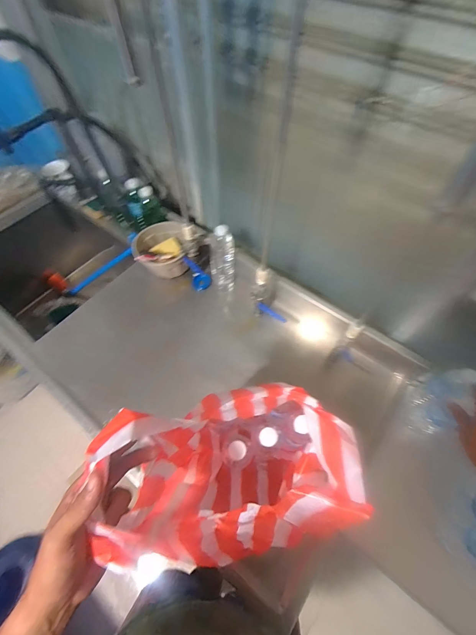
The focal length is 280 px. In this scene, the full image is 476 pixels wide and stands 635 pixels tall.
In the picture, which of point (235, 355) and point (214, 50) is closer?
point (214, 50)

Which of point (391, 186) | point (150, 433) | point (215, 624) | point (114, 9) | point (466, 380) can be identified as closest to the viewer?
point (150, 433)

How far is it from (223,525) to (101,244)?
1275 mm

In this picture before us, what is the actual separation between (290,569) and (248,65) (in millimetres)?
1180

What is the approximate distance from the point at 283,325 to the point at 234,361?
18.9 cm

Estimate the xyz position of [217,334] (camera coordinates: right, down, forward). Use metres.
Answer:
(-0.062, 0.054, 0.878)

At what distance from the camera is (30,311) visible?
124.6 cm

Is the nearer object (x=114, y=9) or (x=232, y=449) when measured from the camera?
(x=232, y=449)

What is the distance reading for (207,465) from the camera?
64.3 cm

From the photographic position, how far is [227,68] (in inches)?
29.14

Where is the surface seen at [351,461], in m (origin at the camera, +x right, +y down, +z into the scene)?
(0.162, 0.207, 0.406)

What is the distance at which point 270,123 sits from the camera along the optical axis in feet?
2.711

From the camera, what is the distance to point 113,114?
953 millimetres

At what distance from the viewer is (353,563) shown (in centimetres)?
125.1

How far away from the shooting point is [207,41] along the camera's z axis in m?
0.584

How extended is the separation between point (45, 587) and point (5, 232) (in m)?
1.249

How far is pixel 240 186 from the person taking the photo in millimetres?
816

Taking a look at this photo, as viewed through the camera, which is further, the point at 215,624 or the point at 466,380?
the point at 466,380

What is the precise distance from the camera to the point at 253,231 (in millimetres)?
903

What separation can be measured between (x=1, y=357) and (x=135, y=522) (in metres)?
1.333

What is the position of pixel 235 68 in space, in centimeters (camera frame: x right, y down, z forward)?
(-0.6, -65.7, 75.0)

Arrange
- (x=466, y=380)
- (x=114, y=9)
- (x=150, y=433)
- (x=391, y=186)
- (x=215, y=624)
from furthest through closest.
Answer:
(x=114, y=9)
(x=391, y=186)
(x=466, y=380)
(x=215, y=624)
(x=150, y=433)

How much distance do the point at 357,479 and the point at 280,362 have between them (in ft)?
1.723
